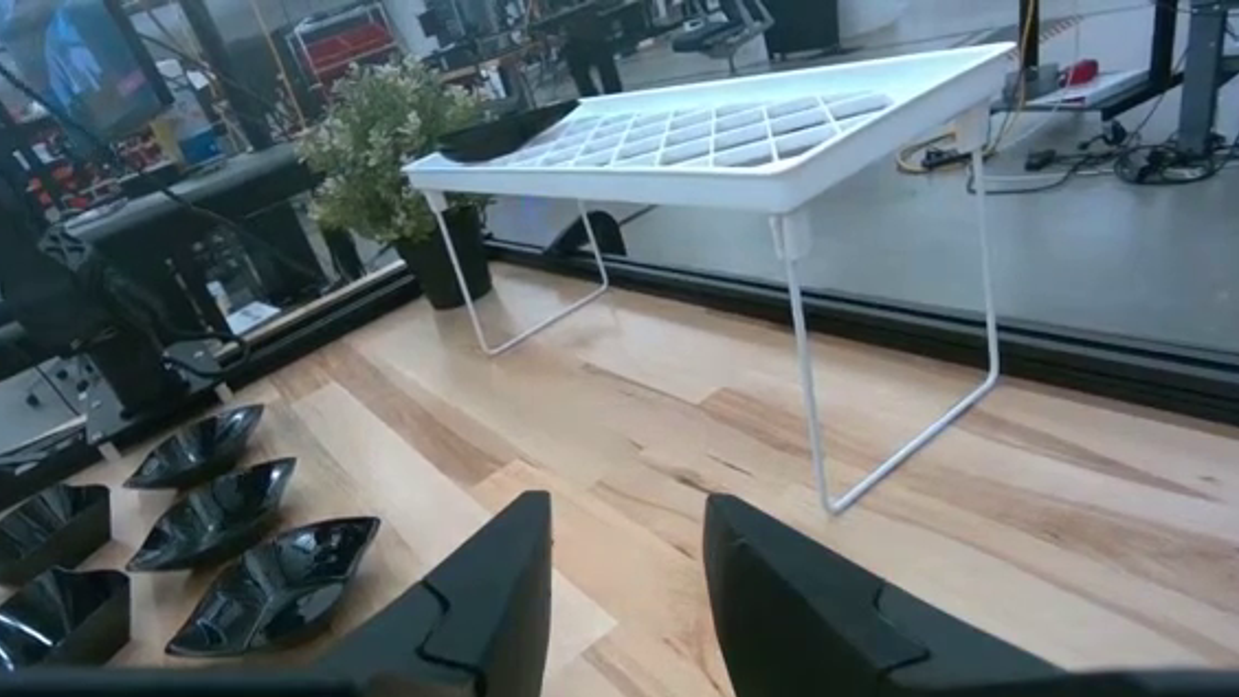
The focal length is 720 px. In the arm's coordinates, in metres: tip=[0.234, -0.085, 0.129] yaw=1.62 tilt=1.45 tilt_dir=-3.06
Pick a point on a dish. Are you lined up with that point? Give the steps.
Dish: at (269, 603)
Where the gripper would land if lowered vertically: below the picture
Gap right in the picture ≈ -0.200 m
Gap up in the picture ≈ 0.171 m
Picture right, in the arm's axes = (cos(yaw), sin(yaw)) = (cos(1.62), sin(1.62)) = (-0.049, 0.999)
Picture up, in the arm's axes = (-sin(yaw), cos(yaw)) = (-0.999, -0.049)
Move = gap right × picture right + gap up × picture up = -0.200 × (-0.049, 0.999) + 0.171 × (-0.999, -0.049) = (-0.161, -0.208) m
Target = tip + move = (0.234, -0.085) + (-0.161, -0.208) = (0.073, -0.293) m
Distance to move = √((-0.161)² + (-0.208)²) = 0.263 m
Lined up (within 0.02 m)? 0.263 ≥ 0.02, so no
